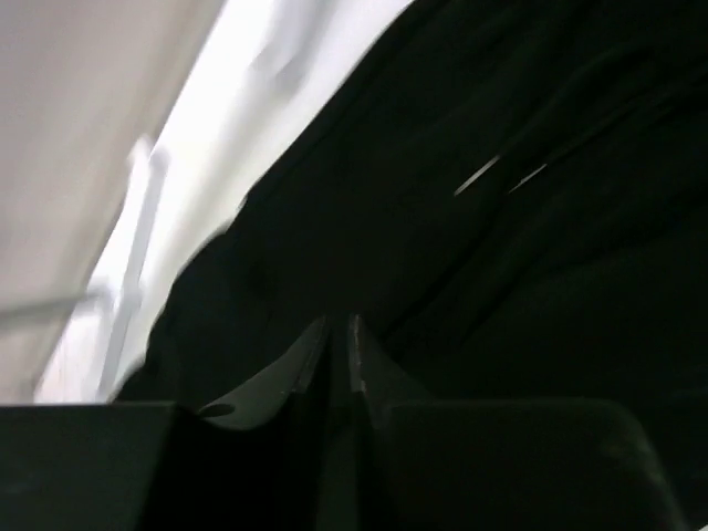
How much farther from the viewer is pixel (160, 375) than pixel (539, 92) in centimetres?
24.5
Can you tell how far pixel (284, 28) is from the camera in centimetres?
31.2
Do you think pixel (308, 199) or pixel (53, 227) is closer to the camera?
pixel (308, 199)
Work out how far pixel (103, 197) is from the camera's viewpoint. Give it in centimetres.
53.5
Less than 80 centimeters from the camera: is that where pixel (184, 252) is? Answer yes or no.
yes
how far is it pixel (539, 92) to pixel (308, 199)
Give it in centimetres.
17.3
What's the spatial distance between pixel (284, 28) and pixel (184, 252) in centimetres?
25.0
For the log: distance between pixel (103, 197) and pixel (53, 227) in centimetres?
7.4
